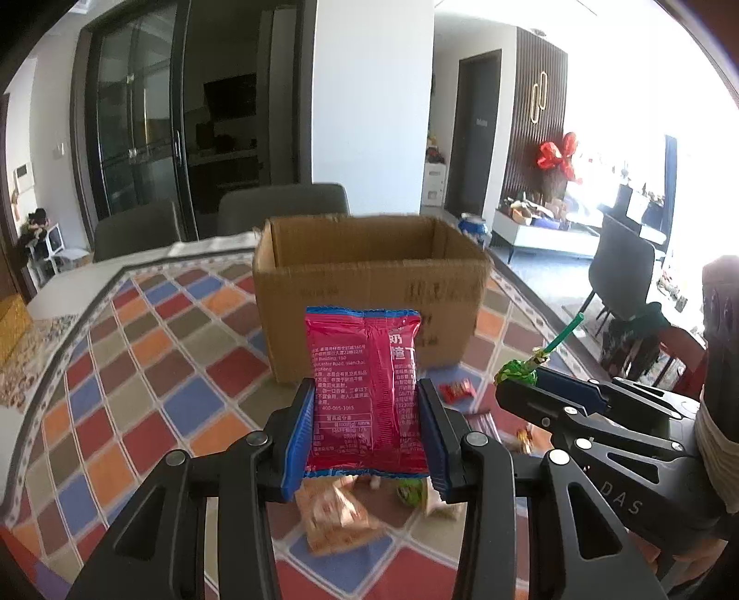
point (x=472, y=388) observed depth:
0.32 m
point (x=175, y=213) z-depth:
0.71 m
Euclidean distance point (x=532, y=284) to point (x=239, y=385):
2.29 m
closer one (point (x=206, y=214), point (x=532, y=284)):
point (x=532, y=284)
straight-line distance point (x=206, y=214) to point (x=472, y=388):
3.58 m
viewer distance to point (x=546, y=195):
2.19 m
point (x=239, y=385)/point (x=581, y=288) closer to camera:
point (x=239, y=385)
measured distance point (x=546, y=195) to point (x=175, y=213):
2.91 m
